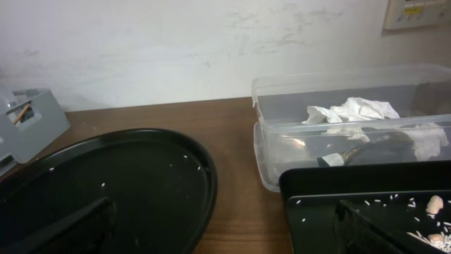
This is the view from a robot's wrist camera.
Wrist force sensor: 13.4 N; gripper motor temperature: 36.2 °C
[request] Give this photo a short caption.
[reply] Black trays and a clear bin
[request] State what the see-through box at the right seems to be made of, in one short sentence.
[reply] It seems to be made of clear plastic.
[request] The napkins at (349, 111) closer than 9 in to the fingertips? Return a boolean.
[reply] False
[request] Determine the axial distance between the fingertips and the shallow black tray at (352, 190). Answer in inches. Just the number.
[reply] 6.5
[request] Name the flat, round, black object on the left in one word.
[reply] Tray
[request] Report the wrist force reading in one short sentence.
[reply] The wrist force sensor reads 13.4 N.
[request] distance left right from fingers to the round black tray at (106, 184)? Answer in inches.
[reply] 7.5 to the left
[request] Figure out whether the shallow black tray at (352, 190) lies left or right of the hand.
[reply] right
